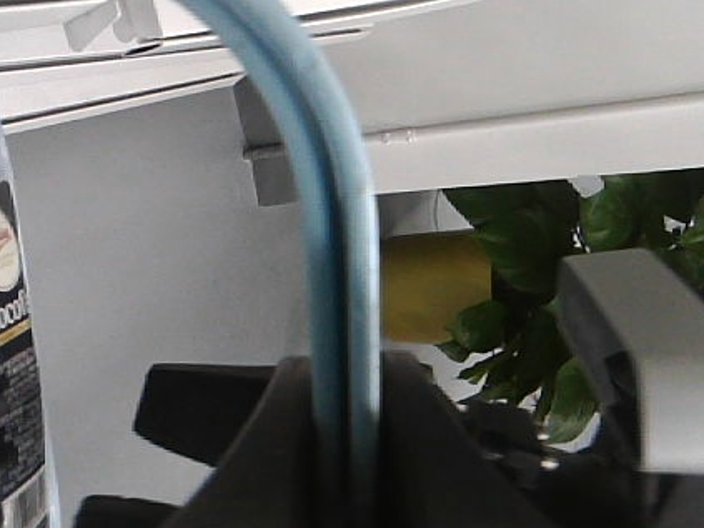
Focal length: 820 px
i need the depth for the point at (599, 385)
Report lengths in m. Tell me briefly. 0.203 metres, roughly.
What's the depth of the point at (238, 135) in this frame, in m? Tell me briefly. The depth is 1.608 metres.
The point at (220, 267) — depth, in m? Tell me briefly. Maybe 1.537 metres.
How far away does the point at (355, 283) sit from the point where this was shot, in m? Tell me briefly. I'd say 0.097 metres.
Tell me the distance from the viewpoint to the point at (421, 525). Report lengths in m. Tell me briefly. The point at (421, 525) sits about 0.084 metres away.
